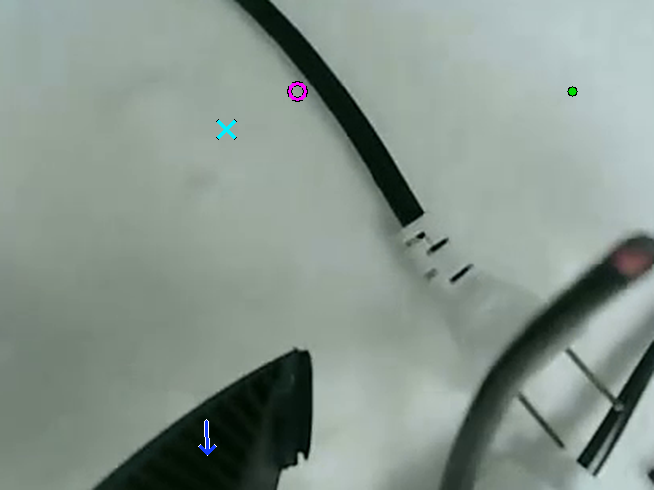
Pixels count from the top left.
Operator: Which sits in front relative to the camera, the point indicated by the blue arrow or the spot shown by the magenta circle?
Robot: That's the point indicated by the blue arrow.
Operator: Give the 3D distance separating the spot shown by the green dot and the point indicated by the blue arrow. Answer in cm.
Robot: The distance is about 10.1 cm.
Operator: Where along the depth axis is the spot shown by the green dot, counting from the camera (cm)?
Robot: It's roughly 14.6 cm from the lens.
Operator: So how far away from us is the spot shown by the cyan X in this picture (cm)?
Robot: I'd estimate 13.5 cm.
